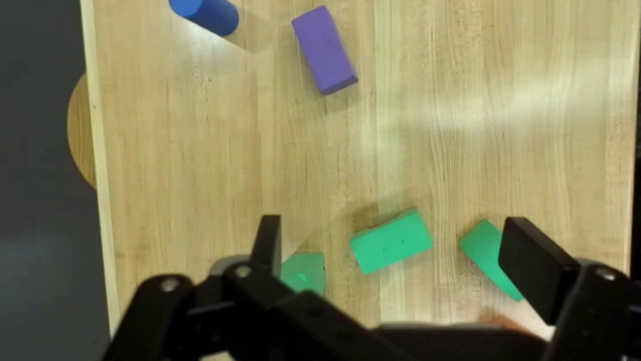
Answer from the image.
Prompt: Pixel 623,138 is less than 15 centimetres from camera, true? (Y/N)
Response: N

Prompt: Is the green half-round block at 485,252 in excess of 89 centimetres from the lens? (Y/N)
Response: N

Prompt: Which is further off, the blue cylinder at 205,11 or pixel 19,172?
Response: pixel 19,172

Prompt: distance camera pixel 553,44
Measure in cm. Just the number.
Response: 38.2

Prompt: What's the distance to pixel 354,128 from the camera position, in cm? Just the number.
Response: 43.2

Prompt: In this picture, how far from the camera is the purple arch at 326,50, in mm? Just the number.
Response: 392

